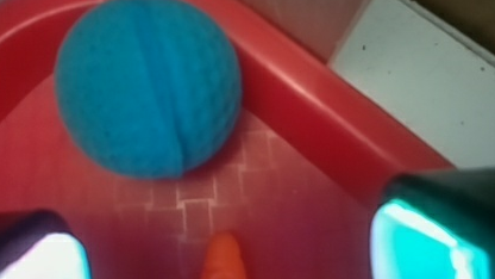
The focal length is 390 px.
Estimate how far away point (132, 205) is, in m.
0.100
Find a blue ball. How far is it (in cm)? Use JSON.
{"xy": [148, 86], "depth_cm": 6.8}
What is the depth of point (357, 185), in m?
0.095
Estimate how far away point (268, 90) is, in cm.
9.6
